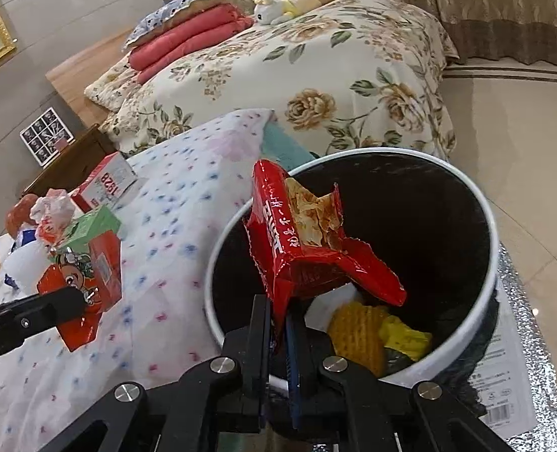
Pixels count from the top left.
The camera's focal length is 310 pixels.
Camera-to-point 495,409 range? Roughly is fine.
9 inches.
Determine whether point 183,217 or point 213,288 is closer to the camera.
Point 213,288.
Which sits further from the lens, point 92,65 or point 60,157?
Point 92,65.
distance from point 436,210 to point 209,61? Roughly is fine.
40 inches.
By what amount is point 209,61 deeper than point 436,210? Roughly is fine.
29 inches.
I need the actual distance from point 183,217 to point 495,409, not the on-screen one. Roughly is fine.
15 inches.
